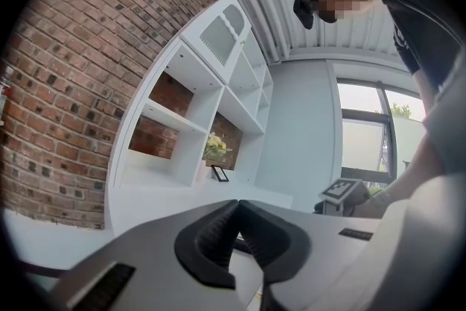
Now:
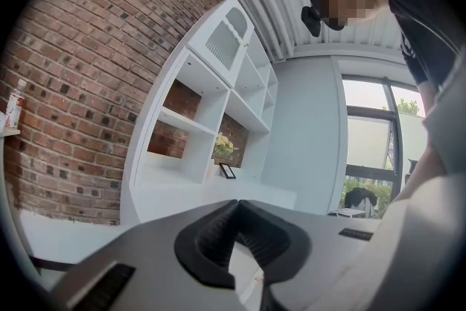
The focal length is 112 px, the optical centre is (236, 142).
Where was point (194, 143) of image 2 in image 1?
[184, 142]
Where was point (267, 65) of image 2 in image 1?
[263, 65]
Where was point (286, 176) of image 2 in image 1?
[280, 179]
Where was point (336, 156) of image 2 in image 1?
[331, 159]
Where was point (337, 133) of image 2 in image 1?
[332, 135]
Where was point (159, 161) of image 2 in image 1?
[145, 161]
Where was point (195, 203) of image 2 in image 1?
[181, 209]
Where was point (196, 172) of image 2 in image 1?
[186, 174]
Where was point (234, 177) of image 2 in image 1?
[226, 180]
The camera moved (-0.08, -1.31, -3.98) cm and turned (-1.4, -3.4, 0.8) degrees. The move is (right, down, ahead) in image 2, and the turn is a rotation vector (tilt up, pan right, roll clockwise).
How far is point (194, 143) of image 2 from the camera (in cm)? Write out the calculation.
Match in image 1: (184, 142)
Lens distortion: small
Corrected for the turn = (184, 142) rotated by (1.4, 3.4, -0.8) degrees = (192, 140)
Disparity in y = 140 - 143 = -3 px, too small to triangulate
Estimated depth ≈ 56.3 cm
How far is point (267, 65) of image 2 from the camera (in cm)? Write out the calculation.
Match in image 1: (263, 65)
Lens distortion: too large to triangulate
Estimated depth ≈ 95.4 cm
